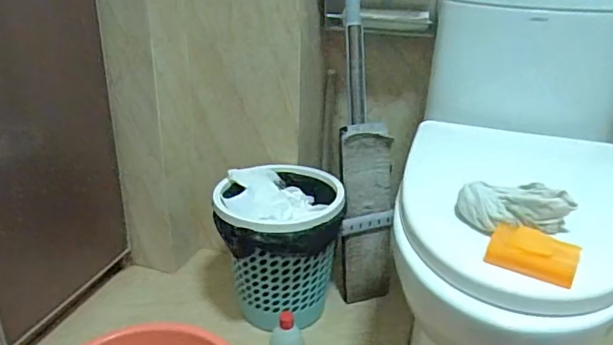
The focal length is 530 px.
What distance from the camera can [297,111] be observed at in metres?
1.142

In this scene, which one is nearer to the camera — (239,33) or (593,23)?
(593,23)

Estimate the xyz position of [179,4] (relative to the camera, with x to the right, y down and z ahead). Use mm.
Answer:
(-253, -336, 1054)

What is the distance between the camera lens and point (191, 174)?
120.0 centimetres

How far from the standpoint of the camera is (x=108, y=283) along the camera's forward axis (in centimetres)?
121.0

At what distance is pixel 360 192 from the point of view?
3.693 ft

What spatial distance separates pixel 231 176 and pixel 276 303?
27.9 centimetres

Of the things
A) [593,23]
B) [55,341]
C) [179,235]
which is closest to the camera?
[593,23]

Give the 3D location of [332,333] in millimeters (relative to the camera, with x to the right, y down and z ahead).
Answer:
(53, 329, 1080)

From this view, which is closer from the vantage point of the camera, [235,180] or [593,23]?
[593,23]

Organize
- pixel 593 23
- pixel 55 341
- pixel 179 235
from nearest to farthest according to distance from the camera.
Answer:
pixel 593 23
pixel 55 341
pixel 179 235

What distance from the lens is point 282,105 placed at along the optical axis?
1142mm

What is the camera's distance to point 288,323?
0.870 m

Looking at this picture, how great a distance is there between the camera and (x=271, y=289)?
3.447ft

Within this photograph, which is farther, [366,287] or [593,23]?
[366,287]

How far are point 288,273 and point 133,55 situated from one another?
1.738 ft

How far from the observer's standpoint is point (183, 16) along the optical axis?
3.510 ft

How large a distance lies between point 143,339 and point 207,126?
18.71 inches

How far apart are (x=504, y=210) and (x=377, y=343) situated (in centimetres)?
49.6

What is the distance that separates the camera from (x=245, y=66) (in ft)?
3.663

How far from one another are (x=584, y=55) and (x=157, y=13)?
798 mm

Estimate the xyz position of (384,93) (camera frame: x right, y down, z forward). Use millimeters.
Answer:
(181, -184, 1225)

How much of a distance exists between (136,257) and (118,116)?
0.357m
